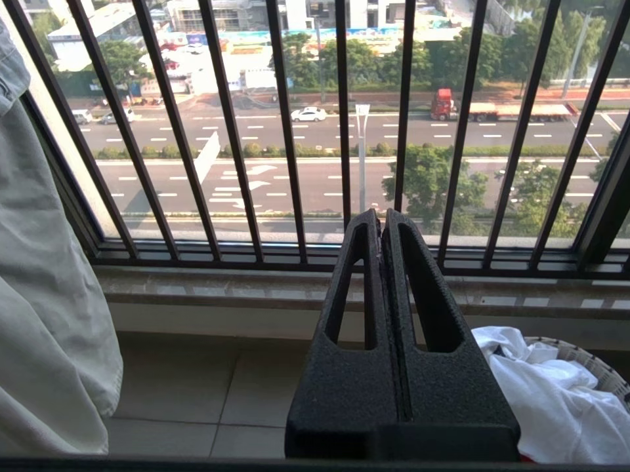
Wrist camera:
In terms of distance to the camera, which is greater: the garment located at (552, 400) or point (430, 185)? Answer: point (430, 185)
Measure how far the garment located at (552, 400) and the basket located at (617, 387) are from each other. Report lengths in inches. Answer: 8.8
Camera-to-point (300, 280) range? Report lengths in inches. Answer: 50.2
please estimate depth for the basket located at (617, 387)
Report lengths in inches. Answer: 35.0
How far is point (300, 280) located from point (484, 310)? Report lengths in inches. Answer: 20.9
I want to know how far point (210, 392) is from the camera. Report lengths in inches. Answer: 52.7
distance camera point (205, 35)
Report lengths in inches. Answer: 34.0
